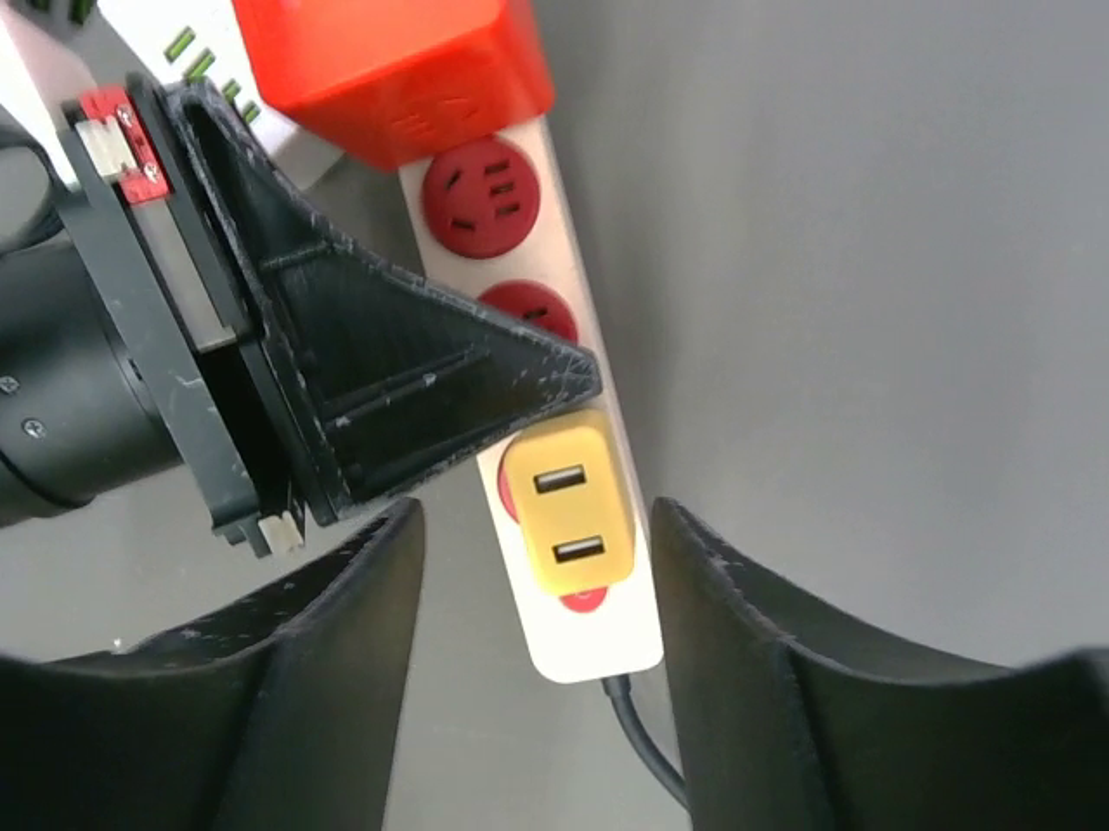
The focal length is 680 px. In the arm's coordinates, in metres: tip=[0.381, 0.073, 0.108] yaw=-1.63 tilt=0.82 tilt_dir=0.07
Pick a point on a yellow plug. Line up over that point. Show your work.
Yellow plug: pixel (564, 475)
Where the gripper would land: (557, 486)
Error right in the image ≈ 0.002 m
Error up in the image ≈ 0.003 m
Image right, in the arm's axes = (cos(yaw), sin(yaw)) = (cos(-1.63), sin(-1.63)) = (-0.059, -0.998)
Image up, in the arm's axes = (-sin(yaw), cos(yaw)) = (0.998, -0.059)
Move = error right * image right + error up * image up = 0.002 * (-0.059, -0.998) + 0.003 * (0.998, -0.059) = (0.003, -0.002) m
Goal = tip + move = (0.381, 0.073) + (0.003, -0.002) = (0.384, 0.071) m
Length of the move = sqrt(0.003^2 + (-0.002)^2) = 0.004 m
Lined up before moving (within 0.02 m)? 0.004 < 0.02, so yes
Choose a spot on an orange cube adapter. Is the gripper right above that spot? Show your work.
Orange cube adapter: pixel (399, 82)
Where the gripper would land: (557, 486)
Error right in the image ≈ -0.033 m
Error up in the image ≈ 0.096 m
Image right, in the arm's axes = (cos(yaw), sin(yaw)) = (cos(-1.63), sin(-1.63)) = (-0.059, -0.998)
Image up, in the arm's axes = (-sin(yaw), cos(yaw)) = (0.998, -0.059)
Move = error right * image right + error up * image up = -0.033 * (-0.059, -0.998) + 0.096 * (0.998, -0.059) = (0.098, 0.027) m
Goal = tip + move = (0.381, 0.073) + (0.098, 0.027) = (0.479, 0.100) m
Length of the move = sqrt(0.098^2 + 0.027^2) = 0.102 m
Lined up (within 0.02 m)? 0.102 >= 0.02, so no
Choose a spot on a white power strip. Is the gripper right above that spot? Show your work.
White power strip: pixel (614, 639)
Where the gripper would land: (557, 486)
Error right in the image ≈ 0.014 m
Error up in the image ≈ -0.053 m
Image right, in the arm's axes = (cos(yaw), sin(yaw)) = (cos(-1.63), sin(-1.63)) = (-0.059, -0.998)
Image up, in the arm's axes = (-sin(yaw), cos(yaw)) = (0.998, -0.059)
Move = error right * image right + error up * image up = 0.014 * (-0.059, -0.998) + (-0.053) * (0.998, -0.059) = (-0.054, -0.011) m
Goal = tip + move = (0.381, 0.073) + (-0.054, -0.011) = (0.327, 0.062) m
Length of the move = sqrt((-0.054)^2 + (-0.011)^2) = 0.055 m
Lined up (within 0.02 m)? 0.055 >= 0.02, so no
